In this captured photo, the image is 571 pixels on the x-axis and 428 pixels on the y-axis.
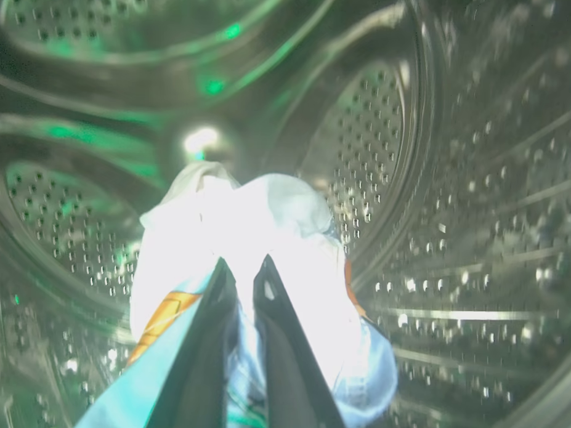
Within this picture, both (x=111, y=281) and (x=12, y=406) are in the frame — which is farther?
(x=111, y=281)

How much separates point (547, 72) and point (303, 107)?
19.9 cm

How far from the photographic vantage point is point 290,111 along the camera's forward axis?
33.1cm

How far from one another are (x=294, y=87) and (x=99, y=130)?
208 mm

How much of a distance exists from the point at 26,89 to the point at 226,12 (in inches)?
8.22

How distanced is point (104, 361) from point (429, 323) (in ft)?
1.146

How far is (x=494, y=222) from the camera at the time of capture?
287 millimetres

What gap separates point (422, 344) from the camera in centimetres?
30.3

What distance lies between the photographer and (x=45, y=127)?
0.930ft

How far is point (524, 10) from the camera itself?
24.1 cm

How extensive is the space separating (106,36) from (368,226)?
0.357 m

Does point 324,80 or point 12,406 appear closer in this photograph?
point 12,406

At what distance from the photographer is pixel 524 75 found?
0.822ft

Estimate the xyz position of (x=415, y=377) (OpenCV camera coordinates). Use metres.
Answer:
(0.120, 0.152, 0.287)

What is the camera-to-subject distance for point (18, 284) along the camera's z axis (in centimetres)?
29.1

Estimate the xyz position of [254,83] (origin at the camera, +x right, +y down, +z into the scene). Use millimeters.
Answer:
(-33, -135, 316)

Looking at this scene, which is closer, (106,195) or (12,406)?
(12,406)

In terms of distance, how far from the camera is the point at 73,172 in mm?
305

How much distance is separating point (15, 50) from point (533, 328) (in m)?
0.498

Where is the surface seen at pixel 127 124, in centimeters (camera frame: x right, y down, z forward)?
(-16.5, -9.4, 30.2)

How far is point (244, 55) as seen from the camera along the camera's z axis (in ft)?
1.007
